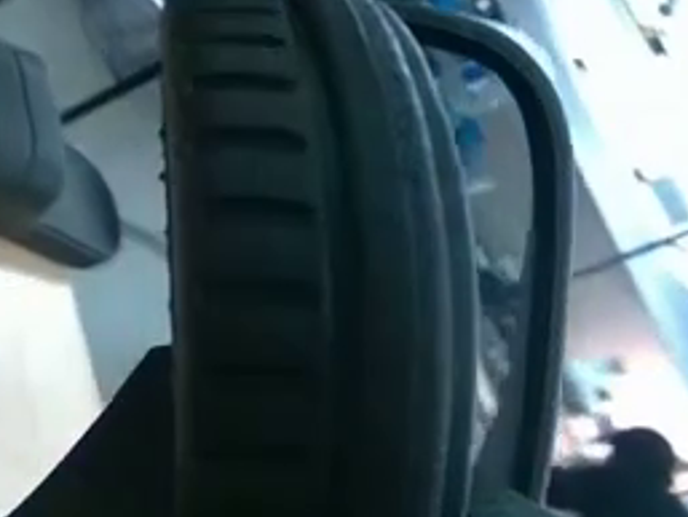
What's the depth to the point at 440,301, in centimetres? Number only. 7
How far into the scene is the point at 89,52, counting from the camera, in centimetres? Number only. 328
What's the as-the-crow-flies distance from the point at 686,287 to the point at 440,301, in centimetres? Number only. 391
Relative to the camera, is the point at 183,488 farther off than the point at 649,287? no
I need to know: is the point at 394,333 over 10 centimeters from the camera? no
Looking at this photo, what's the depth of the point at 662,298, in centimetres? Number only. 377
